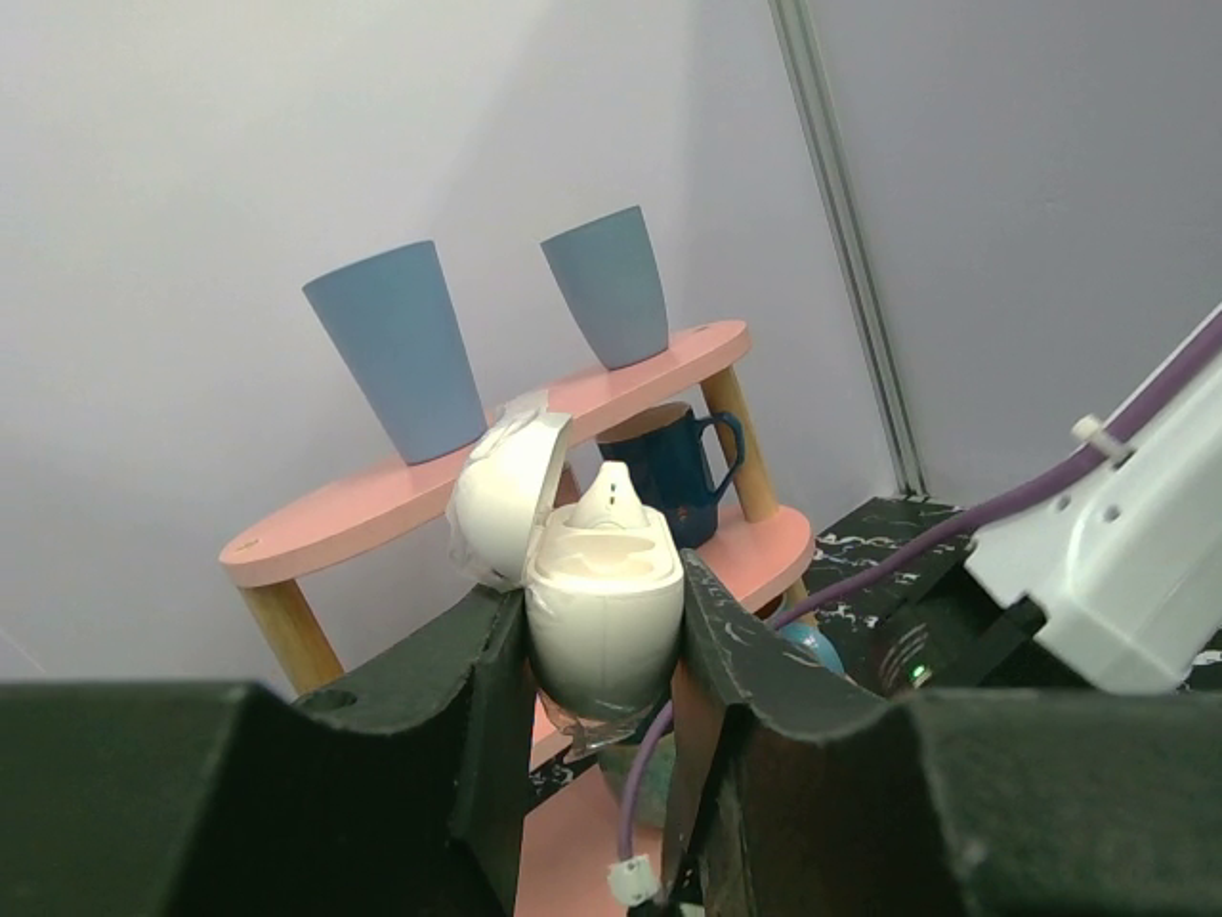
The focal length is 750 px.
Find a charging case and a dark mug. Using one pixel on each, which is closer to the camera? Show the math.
Charging case: at (596, 564), depth ≈ 11.0 cm
Dark mug: at (659, 447), depth ≈ 57.9 cm
Compare the depths: 11.0 < 57.9
Answer: charging case
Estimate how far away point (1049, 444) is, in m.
0.87
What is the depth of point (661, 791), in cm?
53.7
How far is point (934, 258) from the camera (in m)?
0.89
